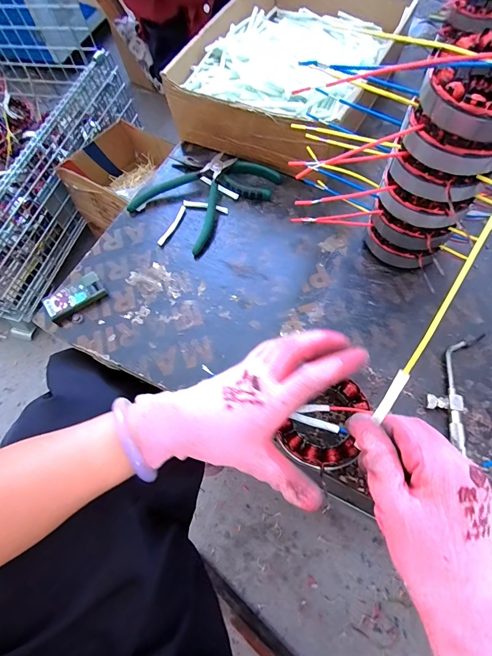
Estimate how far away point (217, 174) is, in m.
0.45
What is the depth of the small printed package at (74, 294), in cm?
40.8
